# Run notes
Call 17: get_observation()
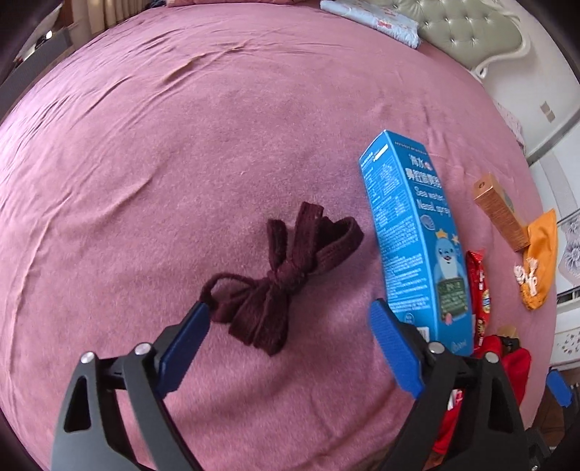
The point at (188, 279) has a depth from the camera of 13.4 cm.
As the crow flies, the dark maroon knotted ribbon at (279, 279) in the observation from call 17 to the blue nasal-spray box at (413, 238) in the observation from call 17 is 8.8 cm.
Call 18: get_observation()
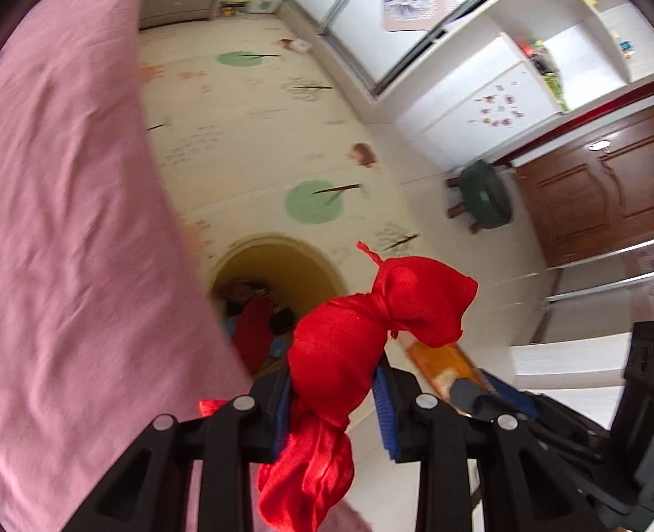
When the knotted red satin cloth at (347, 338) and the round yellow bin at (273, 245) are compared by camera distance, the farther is the round yellow bin.
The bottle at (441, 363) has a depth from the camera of 14.8 cm.
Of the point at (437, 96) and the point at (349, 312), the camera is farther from the point at (437, 96).
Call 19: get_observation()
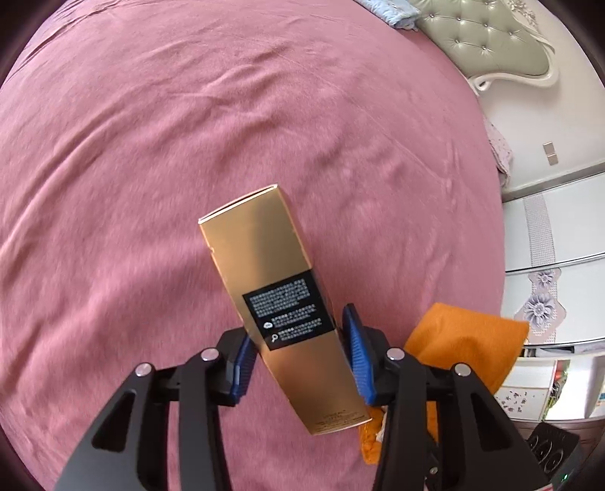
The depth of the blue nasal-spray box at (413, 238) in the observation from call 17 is 12.6 cm.
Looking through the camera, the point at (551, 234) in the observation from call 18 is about 175.4 cm away.
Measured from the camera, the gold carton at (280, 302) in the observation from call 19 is 8.9 cm away.
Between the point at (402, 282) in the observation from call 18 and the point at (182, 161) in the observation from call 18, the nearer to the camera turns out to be the point at (402, 282) in the observation from call 18.
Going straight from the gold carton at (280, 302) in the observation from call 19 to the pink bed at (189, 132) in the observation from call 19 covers 12.9 cm.
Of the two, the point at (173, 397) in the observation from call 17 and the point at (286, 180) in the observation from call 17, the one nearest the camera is the point at (173, 397) in the observation from call 17.
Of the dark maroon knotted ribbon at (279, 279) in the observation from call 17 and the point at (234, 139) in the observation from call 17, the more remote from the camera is the point at (234, 139) in the observation from call 17.
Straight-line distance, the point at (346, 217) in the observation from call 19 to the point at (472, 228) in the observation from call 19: 27.7 cm.
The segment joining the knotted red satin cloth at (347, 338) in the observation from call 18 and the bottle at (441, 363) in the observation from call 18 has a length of 8.6 cm.
